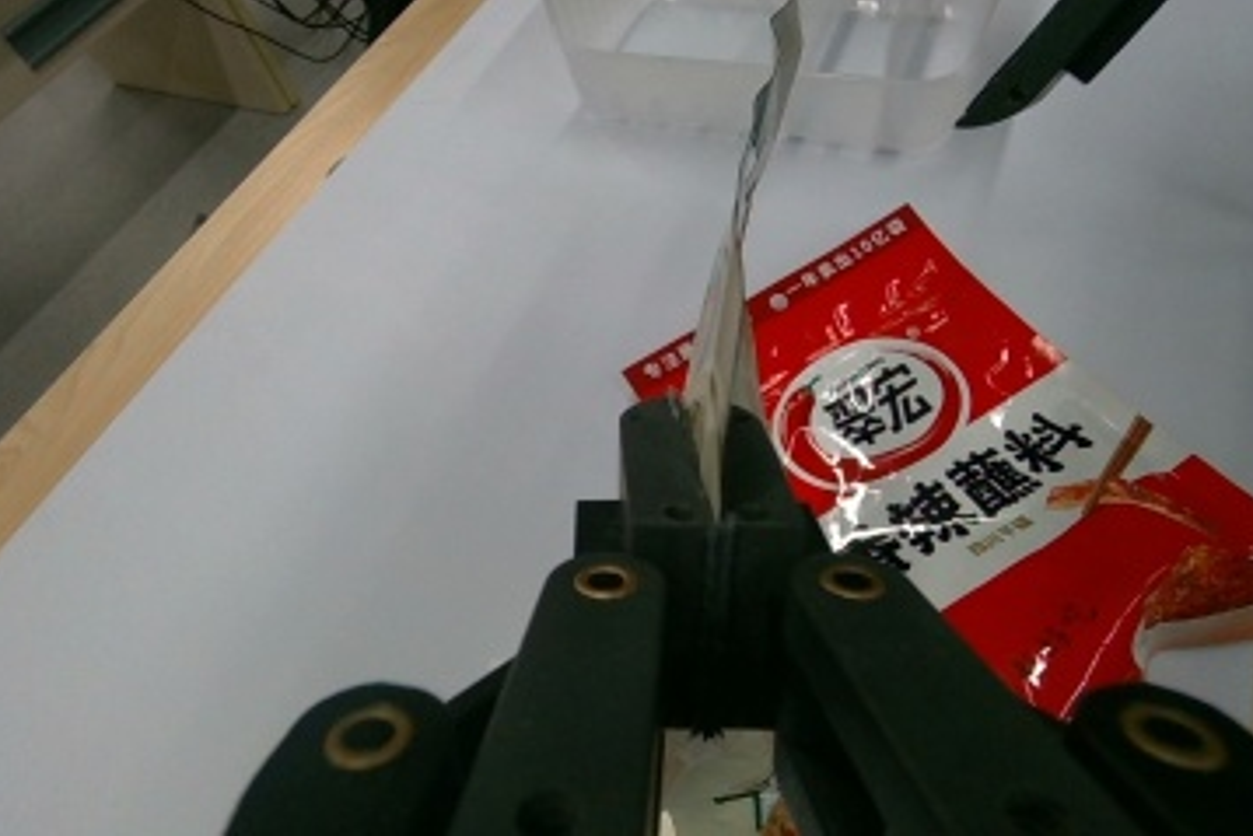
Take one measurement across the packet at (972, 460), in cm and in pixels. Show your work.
Real span ~ 20.7 cm
Endpoints: (765, 291), (1199, 645)
Apparent span = sqrt((1199 - 765)**2 + (645 - 291)**2) = 560 px
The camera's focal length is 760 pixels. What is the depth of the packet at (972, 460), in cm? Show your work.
Depth = focal length * real span / apparent span = 760 * 20.7 / 560 = 28.1 cm
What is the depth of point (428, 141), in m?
0.48
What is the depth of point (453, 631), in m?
0.30
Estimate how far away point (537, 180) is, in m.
0.44
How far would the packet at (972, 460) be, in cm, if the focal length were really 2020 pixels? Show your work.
Depth = focal length * real span / apparent span = 2020 * 20.7 / 560 = 74.7 cm
